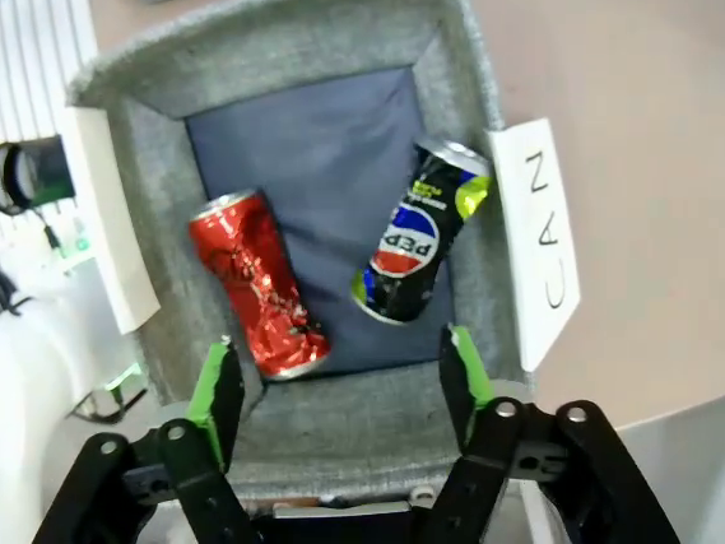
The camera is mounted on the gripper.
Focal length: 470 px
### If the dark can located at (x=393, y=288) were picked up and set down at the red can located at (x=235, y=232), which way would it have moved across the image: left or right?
left

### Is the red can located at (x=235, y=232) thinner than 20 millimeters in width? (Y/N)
N.

